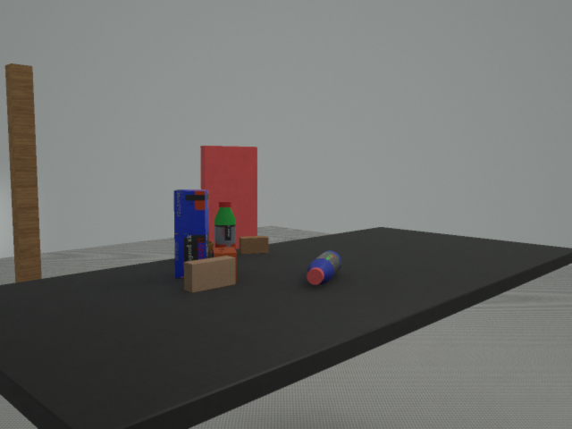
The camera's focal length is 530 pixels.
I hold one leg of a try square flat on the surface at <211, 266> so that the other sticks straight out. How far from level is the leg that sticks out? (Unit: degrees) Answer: 1
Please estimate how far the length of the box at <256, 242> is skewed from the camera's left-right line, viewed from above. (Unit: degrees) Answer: 17
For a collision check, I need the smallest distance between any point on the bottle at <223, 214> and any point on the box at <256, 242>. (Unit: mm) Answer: 24
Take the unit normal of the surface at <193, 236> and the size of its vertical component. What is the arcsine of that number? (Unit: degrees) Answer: 0
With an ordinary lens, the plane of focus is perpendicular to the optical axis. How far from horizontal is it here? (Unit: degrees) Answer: 84
